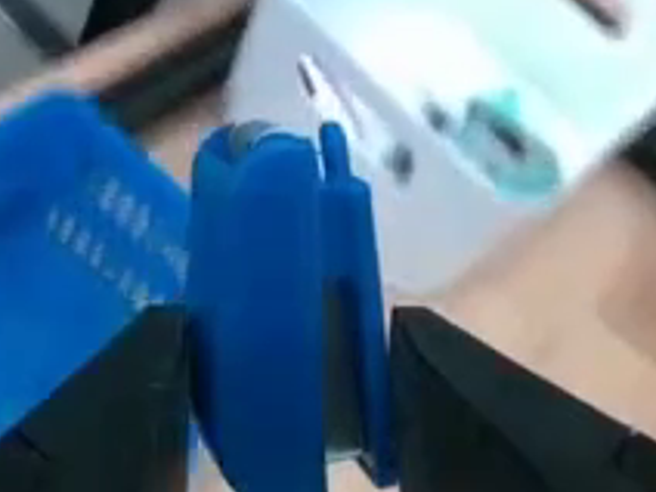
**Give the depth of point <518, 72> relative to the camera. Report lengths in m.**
I'd estimate 0.509 meters.

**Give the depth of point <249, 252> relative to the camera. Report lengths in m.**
I'd estimate 0.095 meters.

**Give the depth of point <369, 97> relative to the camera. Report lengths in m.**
I'd estimate 0.363 meters.

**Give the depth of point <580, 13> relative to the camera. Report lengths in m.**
I'd estimate 0.498 meters.

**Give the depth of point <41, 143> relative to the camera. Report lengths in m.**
I'd estimate 0.319 meters.

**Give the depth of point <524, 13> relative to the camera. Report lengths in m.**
I'd estimate 0.506 meters.

